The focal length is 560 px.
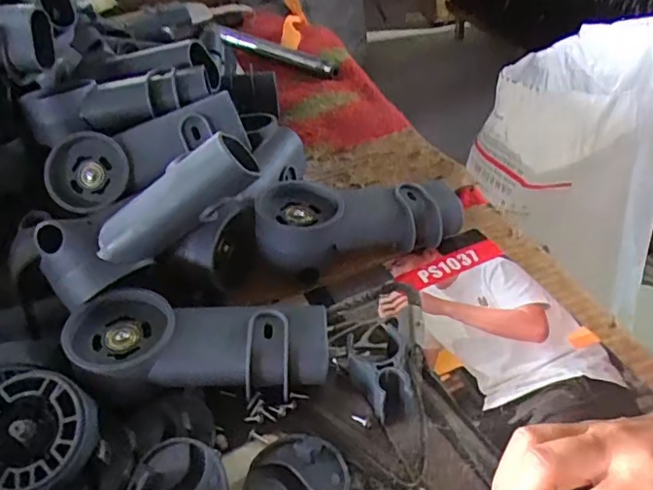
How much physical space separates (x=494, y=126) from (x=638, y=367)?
73.9 cm

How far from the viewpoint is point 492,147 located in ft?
3.420

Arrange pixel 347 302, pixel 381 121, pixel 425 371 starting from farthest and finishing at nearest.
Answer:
1. pixel 381 121
2. pixel 347 302
3. pixel 425 371

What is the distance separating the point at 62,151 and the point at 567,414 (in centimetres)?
42.0

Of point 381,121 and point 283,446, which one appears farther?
point 381,121

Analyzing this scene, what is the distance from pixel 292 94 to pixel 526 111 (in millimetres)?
446

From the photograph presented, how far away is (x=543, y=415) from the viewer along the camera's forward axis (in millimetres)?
337

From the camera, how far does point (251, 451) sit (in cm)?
33.8

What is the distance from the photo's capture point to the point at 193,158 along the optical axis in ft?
1.152

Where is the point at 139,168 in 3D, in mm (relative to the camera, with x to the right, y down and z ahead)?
(-155, -63, 464)

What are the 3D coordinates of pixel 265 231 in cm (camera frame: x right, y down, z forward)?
(-4.4, -1.0, 40.8)

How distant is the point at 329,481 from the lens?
0.304 meters

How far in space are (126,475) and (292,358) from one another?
0.116 metres

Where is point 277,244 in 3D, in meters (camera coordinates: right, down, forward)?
(-0.036, 0.000, 0.411)

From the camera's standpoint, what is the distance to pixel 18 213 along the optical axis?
0.520 metres

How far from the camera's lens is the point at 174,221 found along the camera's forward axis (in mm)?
368

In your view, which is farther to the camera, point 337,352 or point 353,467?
point 337,352

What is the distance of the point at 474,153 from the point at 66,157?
826 millimetres

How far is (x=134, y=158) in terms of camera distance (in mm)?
461

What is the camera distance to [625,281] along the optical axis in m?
1.187

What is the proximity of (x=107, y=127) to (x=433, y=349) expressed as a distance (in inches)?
13.06

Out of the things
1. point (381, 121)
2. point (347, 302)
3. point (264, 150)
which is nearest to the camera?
point (347, 302)

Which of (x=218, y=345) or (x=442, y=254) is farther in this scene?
(x=442, y=254)
